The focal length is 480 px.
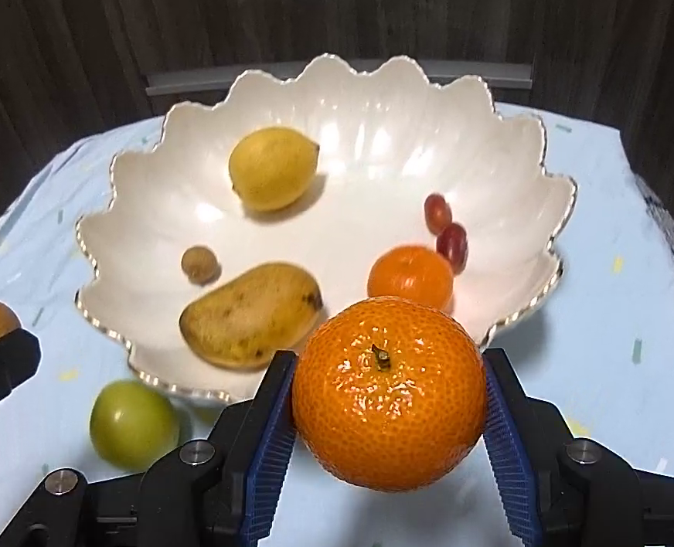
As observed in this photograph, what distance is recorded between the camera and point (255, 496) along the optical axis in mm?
73

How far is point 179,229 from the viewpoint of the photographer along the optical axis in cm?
31.9

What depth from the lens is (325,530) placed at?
19.8cm

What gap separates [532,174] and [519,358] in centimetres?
10.6

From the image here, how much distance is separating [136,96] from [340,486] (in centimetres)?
70.1

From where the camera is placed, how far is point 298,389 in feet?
0.34

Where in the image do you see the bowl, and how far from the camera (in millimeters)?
(521, 167), 267 millimeters

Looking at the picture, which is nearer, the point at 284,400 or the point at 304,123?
the point at 284,400

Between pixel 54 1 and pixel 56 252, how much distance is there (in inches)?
20.27

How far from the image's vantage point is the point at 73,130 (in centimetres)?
77.5

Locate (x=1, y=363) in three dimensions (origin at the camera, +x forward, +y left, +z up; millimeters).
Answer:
(132, 115, -33)

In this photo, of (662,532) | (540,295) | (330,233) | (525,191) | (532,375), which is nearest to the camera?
(662,532)

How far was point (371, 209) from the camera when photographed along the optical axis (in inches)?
12.68

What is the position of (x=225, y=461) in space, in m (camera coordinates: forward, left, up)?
(0.078, 0.020, -0.033)

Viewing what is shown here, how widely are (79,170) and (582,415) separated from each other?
1.495ft

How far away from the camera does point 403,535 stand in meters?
0.19

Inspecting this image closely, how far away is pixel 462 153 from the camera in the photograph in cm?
30.9

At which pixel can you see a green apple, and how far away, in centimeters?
(134,422), 20.4 centimeters

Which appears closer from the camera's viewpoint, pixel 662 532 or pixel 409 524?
pixel 662 532
